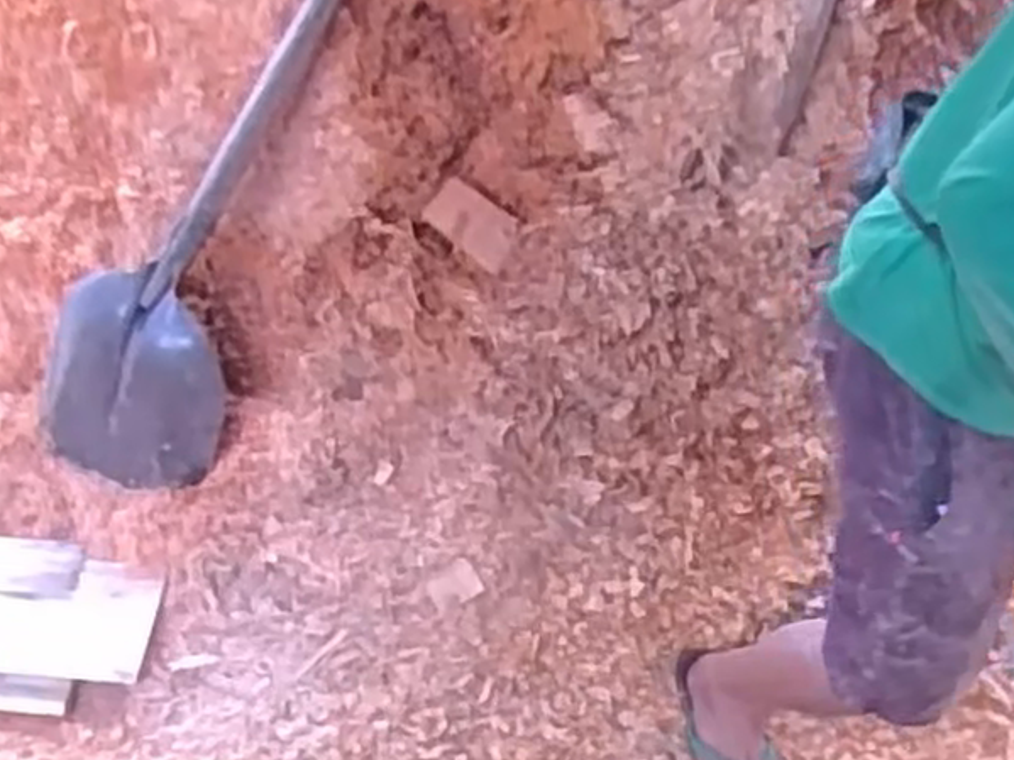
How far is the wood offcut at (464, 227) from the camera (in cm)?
167.3
